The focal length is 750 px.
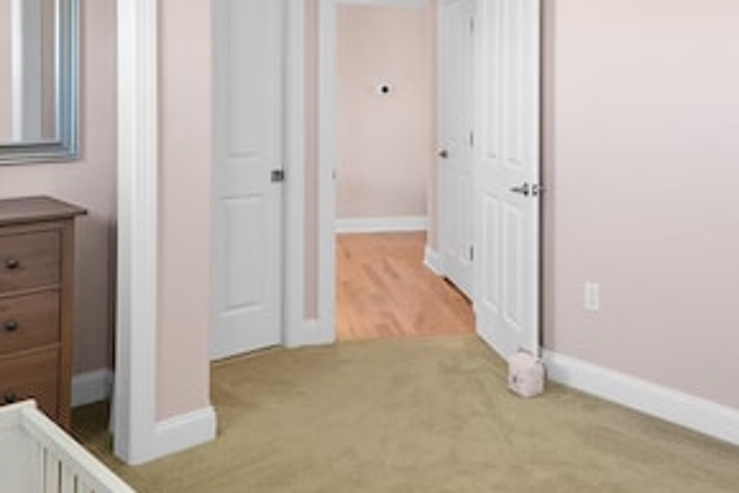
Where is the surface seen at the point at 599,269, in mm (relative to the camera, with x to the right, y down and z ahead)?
(1031, 92, 3298)

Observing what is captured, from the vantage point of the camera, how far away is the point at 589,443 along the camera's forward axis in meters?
2.92

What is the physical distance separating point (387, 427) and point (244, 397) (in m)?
0.71

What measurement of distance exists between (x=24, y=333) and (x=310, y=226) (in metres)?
1.57

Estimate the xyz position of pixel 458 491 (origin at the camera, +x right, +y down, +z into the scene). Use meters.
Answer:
(0.31, 0.80, 2.63)

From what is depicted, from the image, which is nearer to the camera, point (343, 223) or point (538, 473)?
point (538, 473)

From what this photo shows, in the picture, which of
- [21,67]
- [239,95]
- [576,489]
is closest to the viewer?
[576,489]

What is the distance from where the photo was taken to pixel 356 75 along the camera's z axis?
274 inches

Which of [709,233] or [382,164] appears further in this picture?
[382,164]

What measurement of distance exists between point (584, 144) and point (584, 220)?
0.35 meters

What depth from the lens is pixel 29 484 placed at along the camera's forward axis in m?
1.42

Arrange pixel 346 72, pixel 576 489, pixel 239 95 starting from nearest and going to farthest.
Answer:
1. pixel 576 489
2. pixel 239 95
3. pixel 346 72

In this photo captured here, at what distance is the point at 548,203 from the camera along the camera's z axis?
11.4 feet

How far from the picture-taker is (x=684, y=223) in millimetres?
2942

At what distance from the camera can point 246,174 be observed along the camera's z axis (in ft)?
12.8

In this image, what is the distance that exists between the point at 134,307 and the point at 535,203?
1.76m

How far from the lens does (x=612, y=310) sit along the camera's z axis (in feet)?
10.7

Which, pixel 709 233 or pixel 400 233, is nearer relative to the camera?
pixel 709 233

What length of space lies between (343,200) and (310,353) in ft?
11.1

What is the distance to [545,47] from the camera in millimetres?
3381

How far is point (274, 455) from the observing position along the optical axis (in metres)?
2.94

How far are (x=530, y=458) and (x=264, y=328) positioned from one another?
1.73 m

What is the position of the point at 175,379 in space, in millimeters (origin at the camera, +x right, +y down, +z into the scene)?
(-703, 468, 2958)
